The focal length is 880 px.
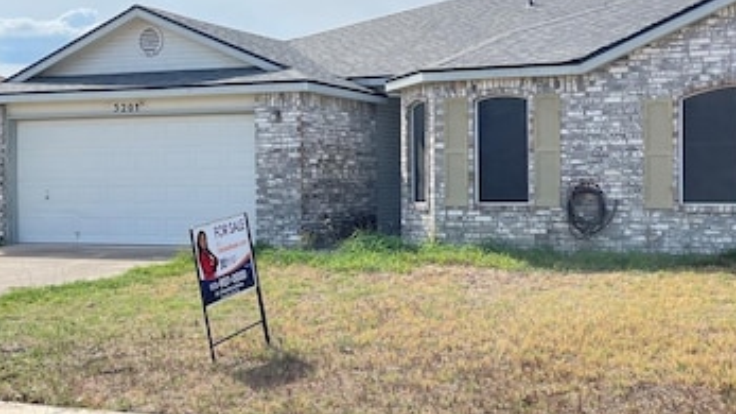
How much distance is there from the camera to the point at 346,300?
10.3m

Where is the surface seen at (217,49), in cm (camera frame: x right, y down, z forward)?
(-285, -301, 1706)

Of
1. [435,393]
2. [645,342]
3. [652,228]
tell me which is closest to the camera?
[435,393]

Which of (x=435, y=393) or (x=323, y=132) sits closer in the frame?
(x=435, y=393)

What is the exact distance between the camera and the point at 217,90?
16.0 meters

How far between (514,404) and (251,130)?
1109 cm

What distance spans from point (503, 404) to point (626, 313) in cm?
332

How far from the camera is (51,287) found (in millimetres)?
11926

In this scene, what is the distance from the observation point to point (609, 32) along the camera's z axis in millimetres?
14680

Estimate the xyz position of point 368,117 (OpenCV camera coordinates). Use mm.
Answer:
(20, -1807, 17778)

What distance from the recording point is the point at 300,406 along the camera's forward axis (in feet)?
20.3

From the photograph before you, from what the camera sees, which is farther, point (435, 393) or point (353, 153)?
point (353, 153)

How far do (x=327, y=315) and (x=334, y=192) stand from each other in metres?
7.26

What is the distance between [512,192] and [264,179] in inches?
177

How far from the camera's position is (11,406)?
21.8 ft

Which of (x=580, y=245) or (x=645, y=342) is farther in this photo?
(x=580, y=245)

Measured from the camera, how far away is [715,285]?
10.5 metres

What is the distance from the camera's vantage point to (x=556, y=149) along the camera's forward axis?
1390cm

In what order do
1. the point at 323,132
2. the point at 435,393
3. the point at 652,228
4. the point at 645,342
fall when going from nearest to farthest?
the point at 435,393 < the point at 645,342 < the point at 652,228 < the point at 323,132

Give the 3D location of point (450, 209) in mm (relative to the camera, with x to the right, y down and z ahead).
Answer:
(1414, 34, 14787)

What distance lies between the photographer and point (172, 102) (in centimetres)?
1681

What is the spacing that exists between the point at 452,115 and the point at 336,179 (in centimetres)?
294

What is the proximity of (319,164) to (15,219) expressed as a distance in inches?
260
